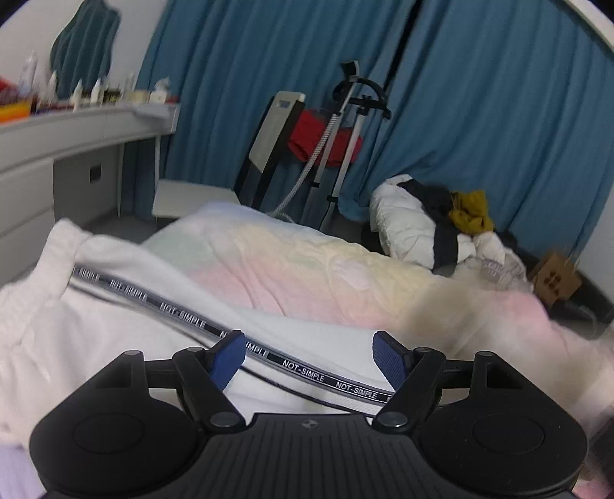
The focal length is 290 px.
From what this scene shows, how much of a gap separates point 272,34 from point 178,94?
656mm

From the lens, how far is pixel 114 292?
0.203 meters

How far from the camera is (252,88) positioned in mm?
1336

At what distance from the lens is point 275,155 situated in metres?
1.070

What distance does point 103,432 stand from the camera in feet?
0.147

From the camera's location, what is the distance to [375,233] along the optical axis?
125.4 cm

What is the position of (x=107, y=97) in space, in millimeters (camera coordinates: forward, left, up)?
(935, 995, 825)

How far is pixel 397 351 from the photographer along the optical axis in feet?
0.372

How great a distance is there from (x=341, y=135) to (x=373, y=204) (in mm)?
361

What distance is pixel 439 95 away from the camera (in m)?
1.178

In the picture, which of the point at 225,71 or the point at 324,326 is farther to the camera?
the point at 225,71

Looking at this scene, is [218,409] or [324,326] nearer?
[218,409]

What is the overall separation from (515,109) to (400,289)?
140.0cm

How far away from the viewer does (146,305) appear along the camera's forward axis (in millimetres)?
208

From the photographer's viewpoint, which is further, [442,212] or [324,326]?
[442,212]

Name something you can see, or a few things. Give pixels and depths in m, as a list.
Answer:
- pastel bed (307, 269): 0.454 m
- white garment (115, 334): 0.193 m
- steamer (350, 146): 1.201 m

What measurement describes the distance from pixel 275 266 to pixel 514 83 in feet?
5.276

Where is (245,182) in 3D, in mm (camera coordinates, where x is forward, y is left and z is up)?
(1406, 341, 433)
